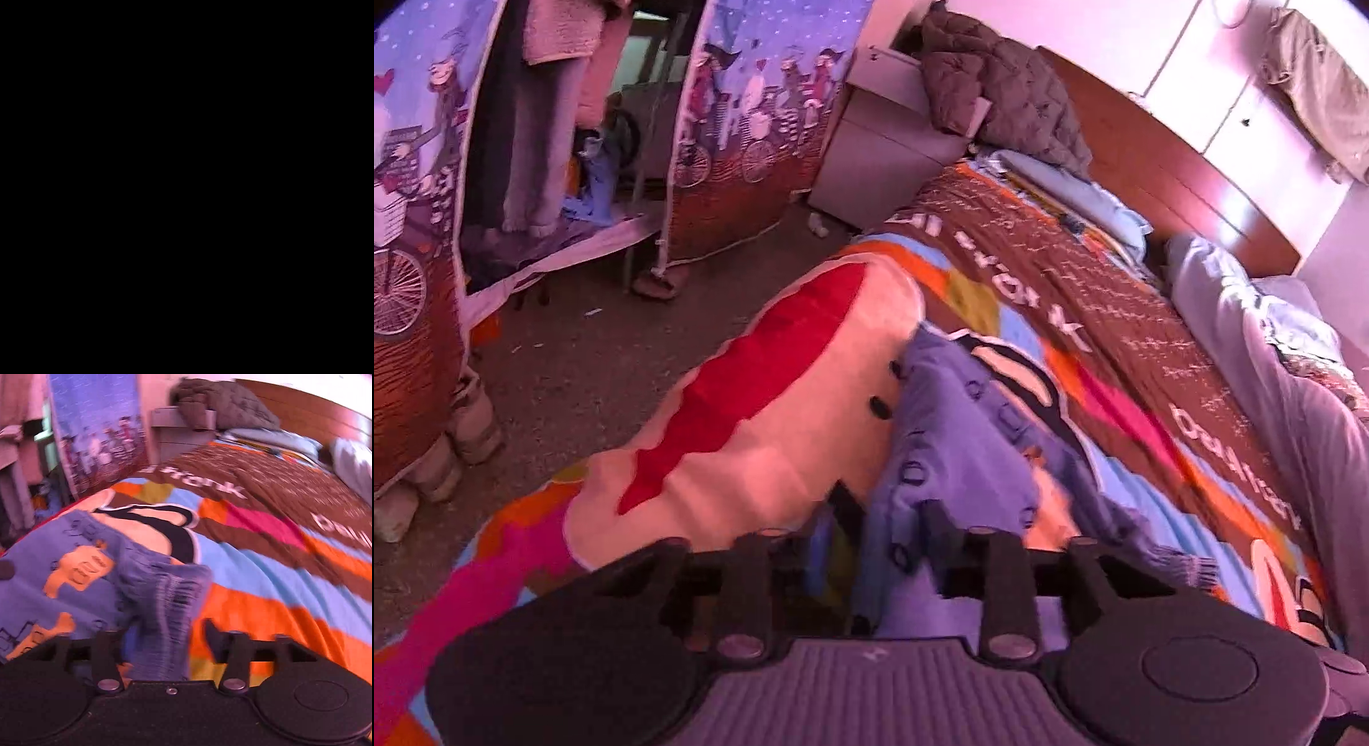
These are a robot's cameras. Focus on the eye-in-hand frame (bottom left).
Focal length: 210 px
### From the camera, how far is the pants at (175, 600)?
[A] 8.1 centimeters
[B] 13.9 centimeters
B

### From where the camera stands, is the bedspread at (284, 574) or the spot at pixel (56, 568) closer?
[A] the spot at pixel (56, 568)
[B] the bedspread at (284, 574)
A

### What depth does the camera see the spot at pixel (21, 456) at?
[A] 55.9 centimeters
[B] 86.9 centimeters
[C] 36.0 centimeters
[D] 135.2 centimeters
A

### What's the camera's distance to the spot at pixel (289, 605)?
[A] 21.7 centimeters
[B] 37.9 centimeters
A

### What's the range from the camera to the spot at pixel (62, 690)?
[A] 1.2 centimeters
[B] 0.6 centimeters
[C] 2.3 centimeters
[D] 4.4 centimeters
D

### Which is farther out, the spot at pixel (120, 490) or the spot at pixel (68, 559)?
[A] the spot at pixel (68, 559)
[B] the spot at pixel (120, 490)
B

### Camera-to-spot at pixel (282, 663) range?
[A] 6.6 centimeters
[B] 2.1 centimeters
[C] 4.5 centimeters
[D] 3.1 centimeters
A

